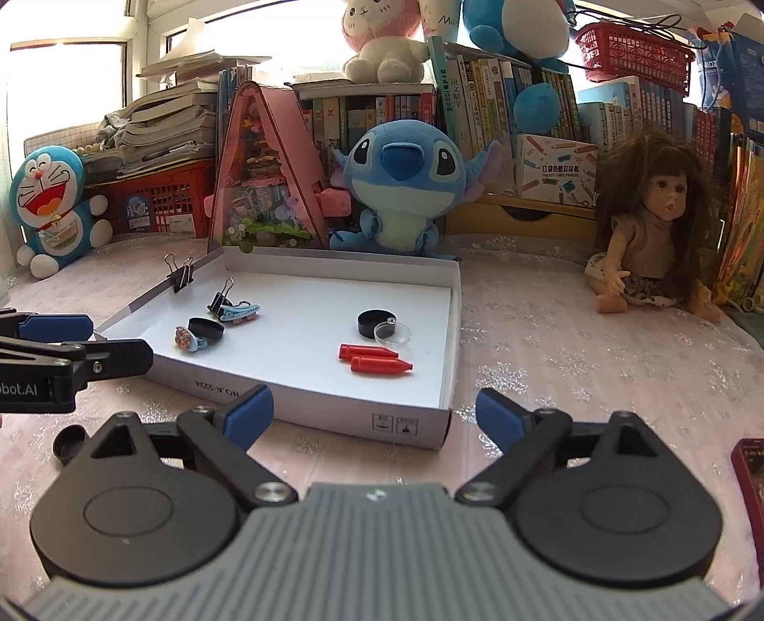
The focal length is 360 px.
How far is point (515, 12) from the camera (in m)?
0.37
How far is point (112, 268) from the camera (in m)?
0.46
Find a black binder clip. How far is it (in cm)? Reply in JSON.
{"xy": [220, 300], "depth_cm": 33.2}
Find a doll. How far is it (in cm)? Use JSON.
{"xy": [654, 224], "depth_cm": 34.2}
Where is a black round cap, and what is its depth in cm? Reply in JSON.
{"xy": [206, 330], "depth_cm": 28.8}
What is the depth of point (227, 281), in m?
0.41
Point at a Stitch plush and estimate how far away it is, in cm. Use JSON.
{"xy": [401, 186], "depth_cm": 38.3}
